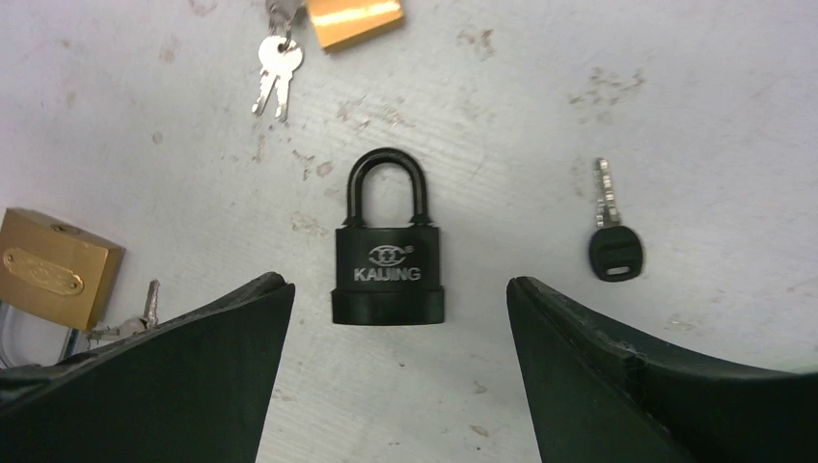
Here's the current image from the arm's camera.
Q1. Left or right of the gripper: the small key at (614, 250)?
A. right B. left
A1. A

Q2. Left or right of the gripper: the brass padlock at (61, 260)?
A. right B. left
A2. B

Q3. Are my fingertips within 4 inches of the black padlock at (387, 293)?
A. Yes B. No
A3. A

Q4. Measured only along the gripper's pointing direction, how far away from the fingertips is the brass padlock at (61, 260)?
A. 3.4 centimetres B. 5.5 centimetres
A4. B

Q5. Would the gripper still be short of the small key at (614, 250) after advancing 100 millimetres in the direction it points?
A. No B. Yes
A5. A

